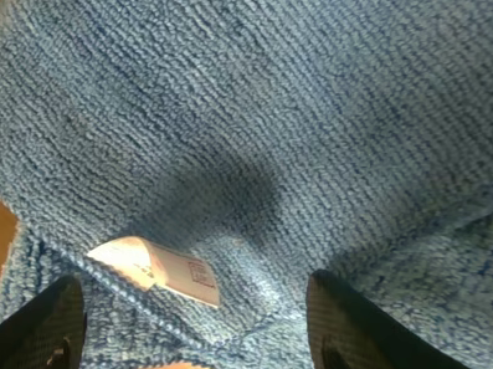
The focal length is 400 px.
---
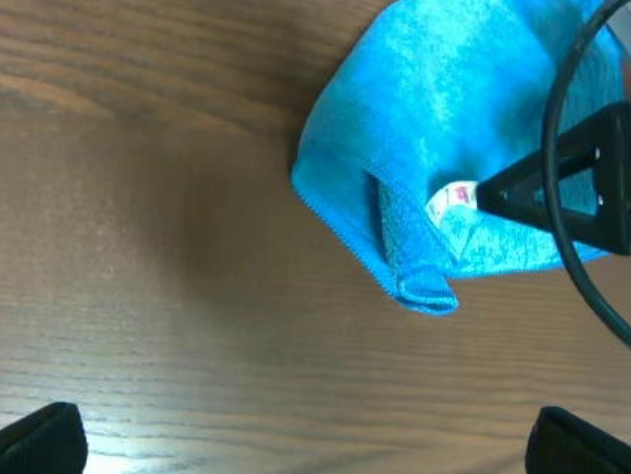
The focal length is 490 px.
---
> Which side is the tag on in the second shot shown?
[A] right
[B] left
A
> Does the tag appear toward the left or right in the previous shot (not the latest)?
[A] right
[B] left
B
